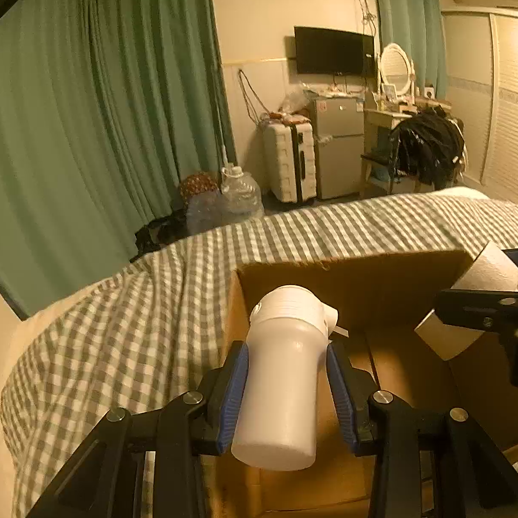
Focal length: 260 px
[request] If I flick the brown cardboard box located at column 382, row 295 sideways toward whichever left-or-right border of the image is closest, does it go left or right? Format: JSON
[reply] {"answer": "right"}
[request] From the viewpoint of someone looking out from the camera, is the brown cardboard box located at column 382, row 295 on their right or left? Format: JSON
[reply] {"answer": "right"}
